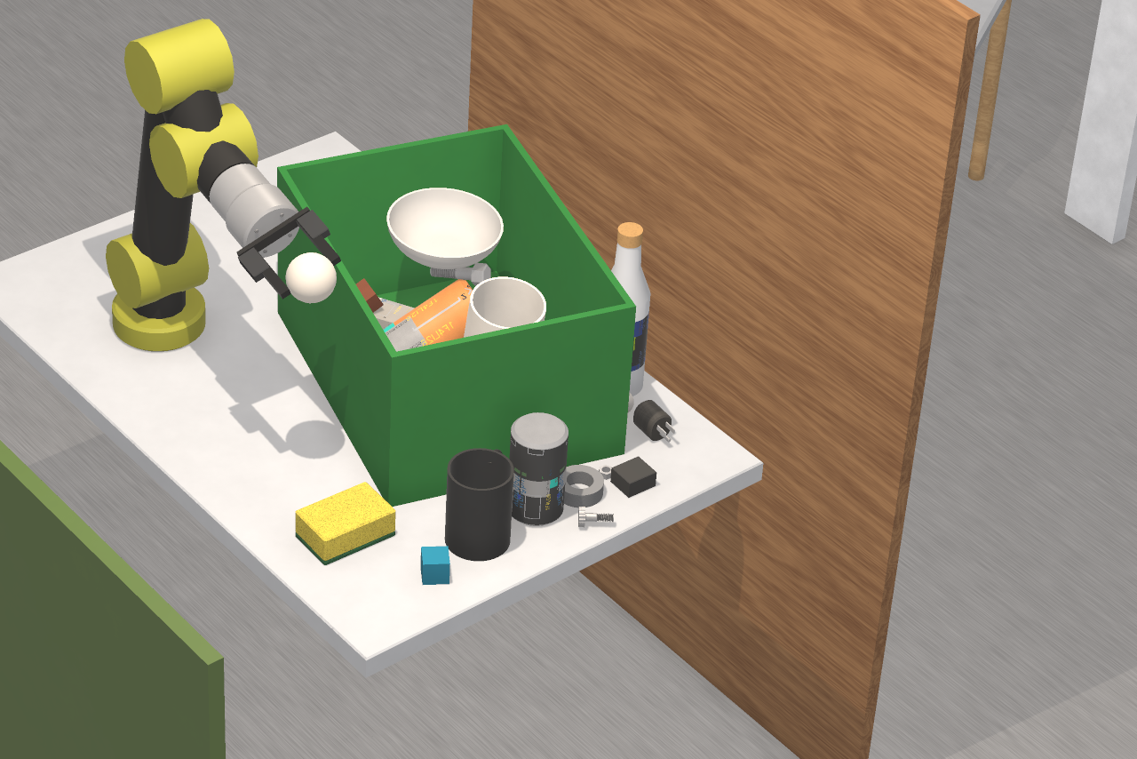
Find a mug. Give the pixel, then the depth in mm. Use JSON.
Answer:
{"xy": [479, 504], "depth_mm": 3649}

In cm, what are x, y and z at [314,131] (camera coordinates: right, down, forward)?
(-44.4, -43.4, 565.6)

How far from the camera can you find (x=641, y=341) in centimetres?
391.2

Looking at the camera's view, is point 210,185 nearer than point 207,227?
Yes

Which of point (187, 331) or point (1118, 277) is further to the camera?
point (1118, 277)

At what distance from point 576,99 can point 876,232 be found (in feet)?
1.889

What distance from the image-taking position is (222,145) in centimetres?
371.9

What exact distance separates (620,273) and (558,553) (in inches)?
14.23

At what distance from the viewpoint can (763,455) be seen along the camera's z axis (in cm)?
428.9

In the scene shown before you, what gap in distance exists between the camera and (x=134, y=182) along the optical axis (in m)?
5.504

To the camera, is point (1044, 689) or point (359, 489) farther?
point (1044, 689)

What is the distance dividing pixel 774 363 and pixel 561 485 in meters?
0.555

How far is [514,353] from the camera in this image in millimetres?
3702

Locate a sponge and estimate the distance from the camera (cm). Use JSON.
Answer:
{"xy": [345, 523], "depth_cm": 368.1}

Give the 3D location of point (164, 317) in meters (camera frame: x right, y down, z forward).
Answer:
(-0.495, -0.076, 3.974)

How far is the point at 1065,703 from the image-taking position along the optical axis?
4.602m

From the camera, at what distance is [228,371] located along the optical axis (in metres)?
3.954

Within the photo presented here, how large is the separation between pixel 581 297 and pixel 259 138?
187.1 cm

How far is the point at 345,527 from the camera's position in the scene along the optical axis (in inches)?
144.73
